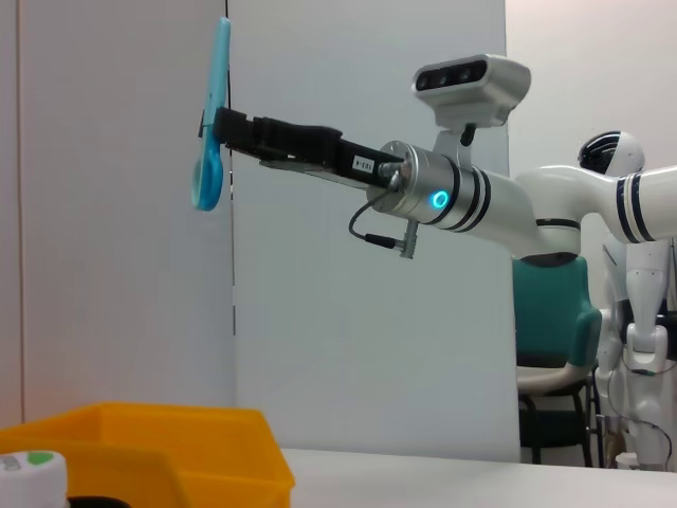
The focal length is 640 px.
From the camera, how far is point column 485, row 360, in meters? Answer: 0.842 m
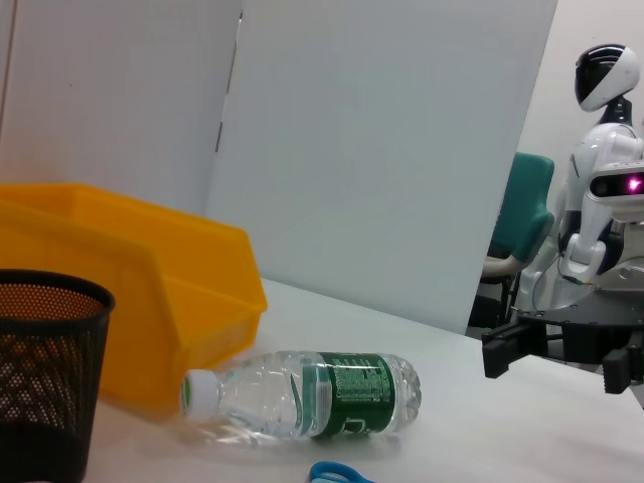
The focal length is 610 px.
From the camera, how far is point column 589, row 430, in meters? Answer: 0.577 m
